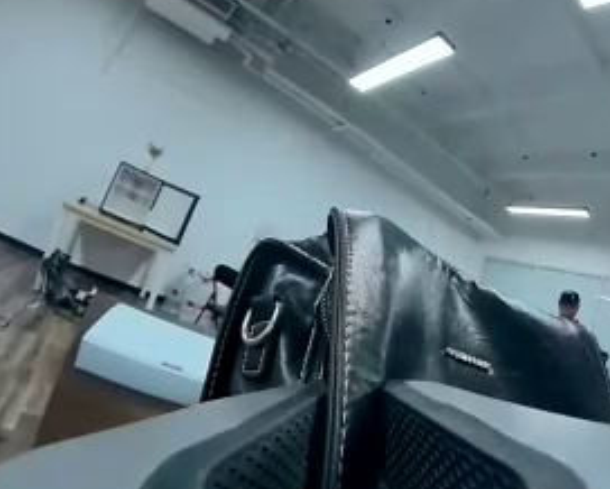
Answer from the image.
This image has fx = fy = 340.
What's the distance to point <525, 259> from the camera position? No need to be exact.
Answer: 509 centimetres
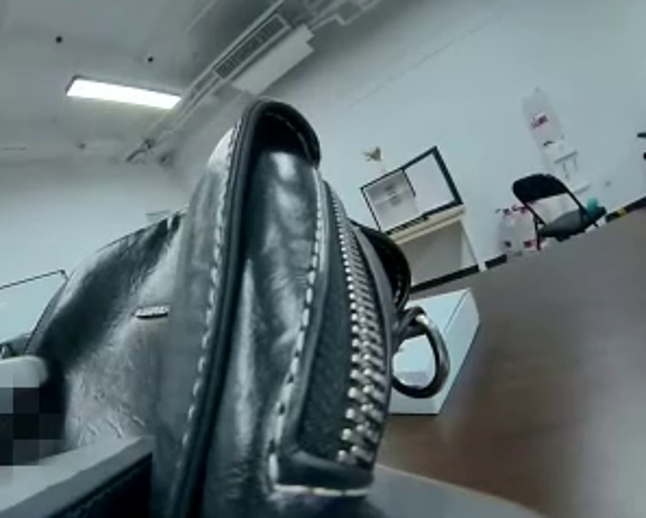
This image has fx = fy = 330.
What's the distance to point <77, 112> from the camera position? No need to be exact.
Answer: 268 centimetres
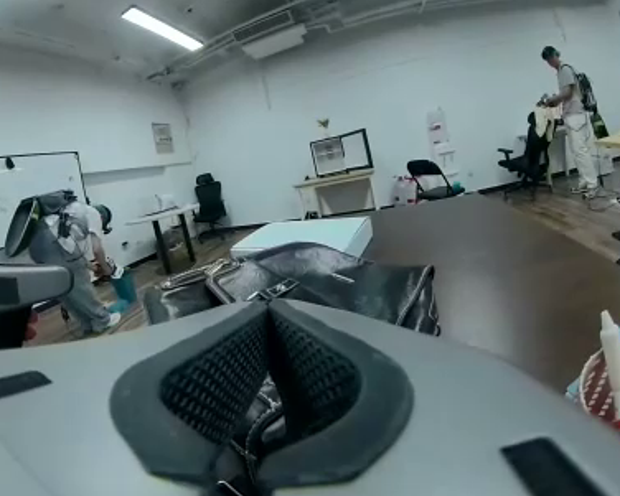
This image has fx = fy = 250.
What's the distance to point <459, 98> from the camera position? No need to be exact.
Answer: 291 centimetres
